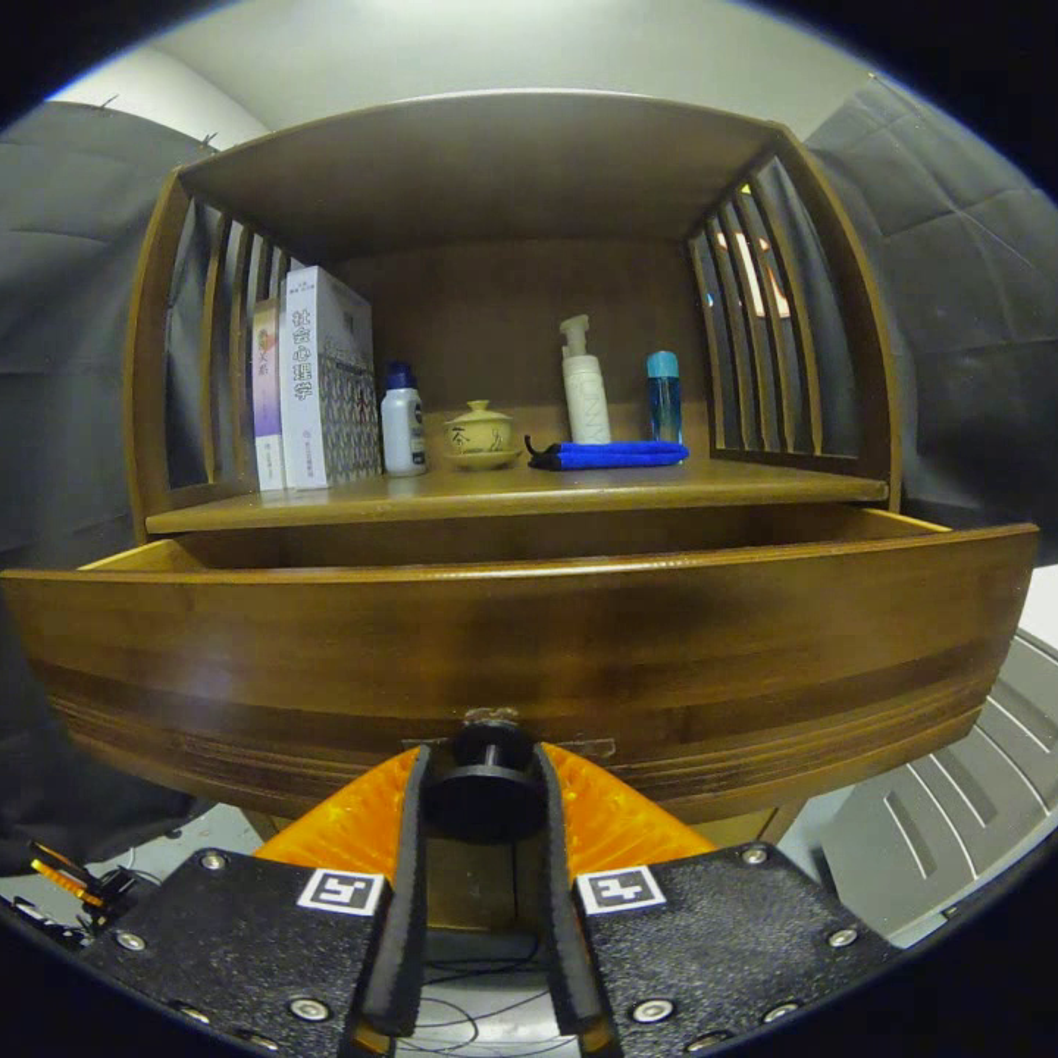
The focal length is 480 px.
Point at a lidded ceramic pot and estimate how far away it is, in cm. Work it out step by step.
Position in the image: (481, 437)
Edge pixels: (445, 435), (517, 435)
Span in the image = 517 − 445 = 72 px
Physical span ≈ 7.8 cm
Distance from the camera = focal length × physical span ÷ span in the image = 480 × 7.8 ÷ 72 = 52.0 cm
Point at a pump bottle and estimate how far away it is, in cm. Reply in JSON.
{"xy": [585, 384], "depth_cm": 51.1}
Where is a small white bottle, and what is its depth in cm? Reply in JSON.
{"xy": [403, 425], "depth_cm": 48.3}
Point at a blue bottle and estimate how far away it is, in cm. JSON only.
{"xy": [664, 396], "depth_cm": 49.4}
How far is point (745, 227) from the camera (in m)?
0.329
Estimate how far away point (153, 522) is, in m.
0.303
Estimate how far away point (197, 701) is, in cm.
15.5
